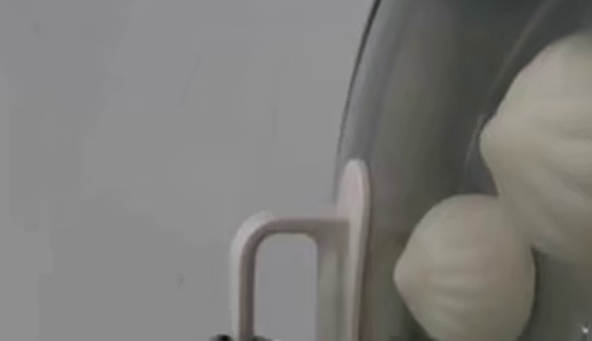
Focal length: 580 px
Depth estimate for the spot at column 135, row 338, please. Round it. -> 21 inches
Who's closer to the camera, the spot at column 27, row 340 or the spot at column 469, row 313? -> the spot at column 469, row 313
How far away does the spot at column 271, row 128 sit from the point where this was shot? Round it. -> 21 inches
